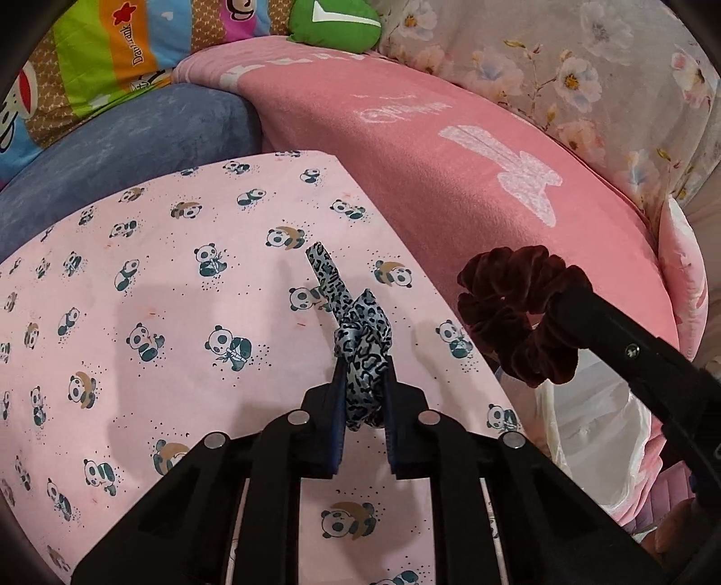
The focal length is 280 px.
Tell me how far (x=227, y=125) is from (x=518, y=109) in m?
0.849

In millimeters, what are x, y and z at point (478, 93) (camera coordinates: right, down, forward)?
(376, -681, 697)

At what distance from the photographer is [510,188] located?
307mm

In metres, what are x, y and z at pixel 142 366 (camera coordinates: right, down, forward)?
(-0.159, 0.051, 0.143)

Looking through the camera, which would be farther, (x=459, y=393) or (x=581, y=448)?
(x=581, y=448)

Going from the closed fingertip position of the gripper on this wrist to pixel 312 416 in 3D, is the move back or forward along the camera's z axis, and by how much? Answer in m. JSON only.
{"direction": "back", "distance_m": 0.050}

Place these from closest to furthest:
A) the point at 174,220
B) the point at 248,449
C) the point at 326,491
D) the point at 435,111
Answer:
the point at 248,449 → the point at 326,491 → the point at 174,220 → the point at 435,111

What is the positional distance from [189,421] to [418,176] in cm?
35.0

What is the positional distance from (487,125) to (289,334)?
570 millimetres

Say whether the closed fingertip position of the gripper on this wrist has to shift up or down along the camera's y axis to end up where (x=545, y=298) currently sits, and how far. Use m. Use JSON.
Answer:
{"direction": "up", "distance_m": 0.034}

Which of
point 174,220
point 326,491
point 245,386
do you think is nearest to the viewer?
point 326,491

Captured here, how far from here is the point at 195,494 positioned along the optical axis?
0.044m

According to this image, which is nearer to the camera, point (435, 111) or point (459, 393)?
point (459, 393)

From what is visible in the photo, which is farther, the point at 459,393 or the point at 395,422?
the point at 459,393

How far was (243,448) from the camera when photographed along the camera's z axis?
0.070 m

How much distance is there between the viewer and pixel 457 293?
0.389 metres

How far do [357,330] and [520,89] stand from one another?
945 millimetres

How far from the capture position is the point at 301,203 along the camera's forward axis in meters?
0.266

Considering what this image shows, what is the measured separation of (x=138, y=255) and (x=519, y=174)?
498mm

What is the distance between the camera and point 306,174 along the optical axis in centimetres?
29.7

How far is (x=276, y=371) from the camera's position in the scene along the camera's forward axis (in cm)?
17.3

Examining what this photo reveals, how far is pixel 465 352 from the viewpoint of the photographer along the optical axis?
21.5 centimetres

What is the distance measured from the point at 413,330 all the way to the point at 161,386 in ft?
0.636

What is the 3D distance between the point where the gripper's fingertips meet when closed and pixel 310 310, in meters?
0.087

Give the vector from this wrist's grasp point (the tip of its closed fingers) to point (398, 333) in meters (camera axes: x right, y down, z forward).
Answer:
(0.024, -0.005, 0.081)

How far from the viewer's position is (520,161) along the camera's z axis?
1.304 ft

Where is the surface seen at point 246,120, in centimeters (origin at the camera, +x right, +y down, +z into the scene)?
(-25.7, -37.2, 46.5)
